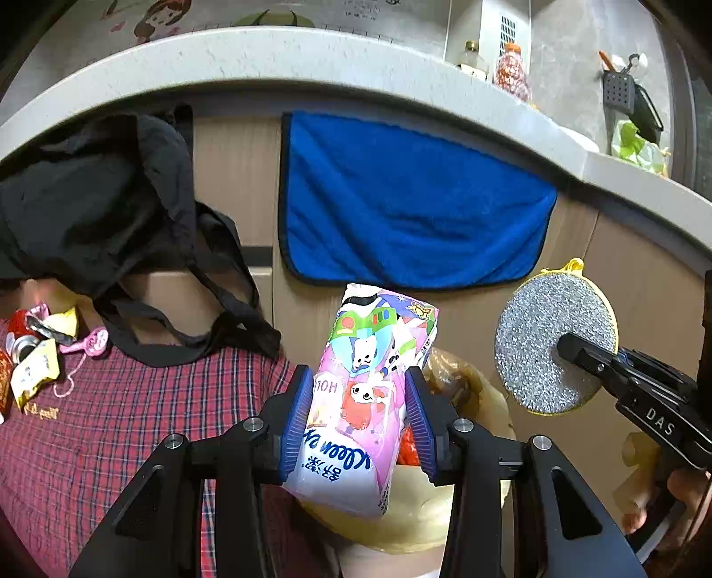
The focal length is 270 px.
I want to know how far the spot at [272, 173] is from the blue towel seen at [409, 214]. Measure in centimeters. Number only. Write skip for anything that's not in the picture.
13.7
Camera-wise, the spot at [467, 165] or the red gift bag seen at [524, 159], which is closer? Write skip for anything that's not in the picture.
skip
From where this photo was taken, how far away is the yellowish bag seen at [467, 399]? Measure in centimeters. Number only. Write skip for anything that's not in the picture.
30.2
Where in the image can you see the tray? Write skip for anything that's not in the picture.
skip
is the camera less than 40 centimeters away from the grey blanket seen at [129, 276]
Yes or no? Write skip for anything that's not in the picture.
skip
